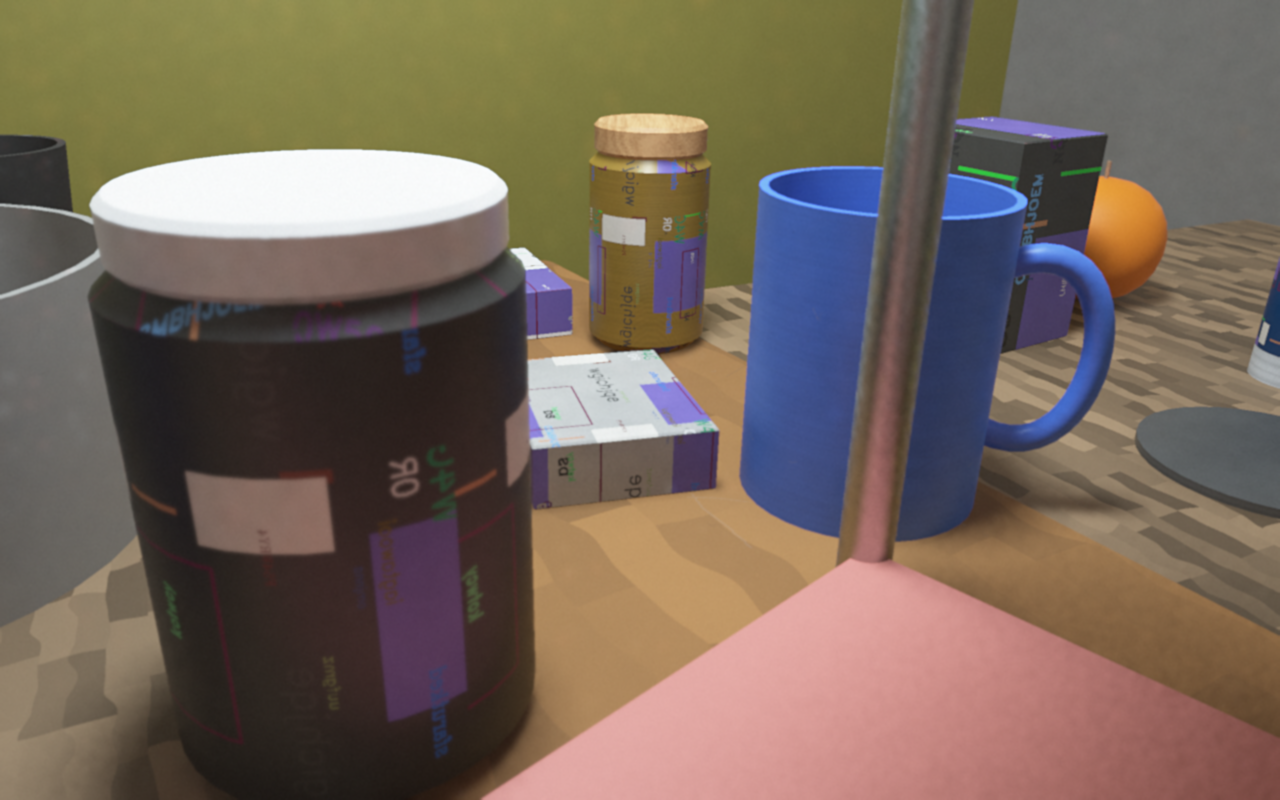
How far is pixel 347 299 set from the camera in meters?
0.18

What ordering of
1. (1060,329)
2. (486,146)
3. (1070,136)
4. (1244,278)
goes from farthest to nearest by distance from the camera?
(486,146) > (1244,278) > (1060,329) > (1070,136)

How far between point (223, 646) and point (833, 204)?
0.27 meters

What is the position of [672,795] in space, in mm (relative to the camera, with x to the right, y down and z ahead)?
(7, 85, 211)

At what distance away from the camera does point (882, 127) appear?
3.329 feet

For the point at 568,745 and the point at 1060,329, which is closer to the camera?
the point at 568,745

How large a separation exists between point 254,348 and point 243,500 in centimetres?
3.2

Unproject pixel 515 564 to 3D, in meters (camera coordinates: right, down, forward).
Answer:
(-0.029, 0.038, 0.228)

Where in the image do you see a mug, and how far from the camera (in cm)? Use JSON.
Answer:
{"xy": [957, 357], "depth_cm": 31.6}

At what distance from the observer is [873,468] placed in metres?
0.28

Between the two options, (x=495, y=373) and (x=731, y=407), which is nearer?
(x=495, y=373)

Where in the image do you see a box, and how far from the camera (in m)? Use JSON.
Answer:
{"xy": [615, 431], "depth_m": 0.356}

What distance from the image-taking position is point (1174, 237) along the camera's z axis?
77.5 centimetres

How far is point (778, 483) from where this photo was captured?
34.8 cm

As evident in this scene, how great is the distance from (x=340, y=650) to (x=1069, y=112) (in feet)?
10.79

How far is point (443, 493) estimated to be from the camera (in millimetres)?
199

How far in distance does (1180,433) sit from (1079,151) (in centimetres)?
15.9

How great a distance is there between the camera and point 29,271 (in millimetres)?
373

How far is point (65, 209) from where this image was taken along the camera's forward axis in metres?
0.41
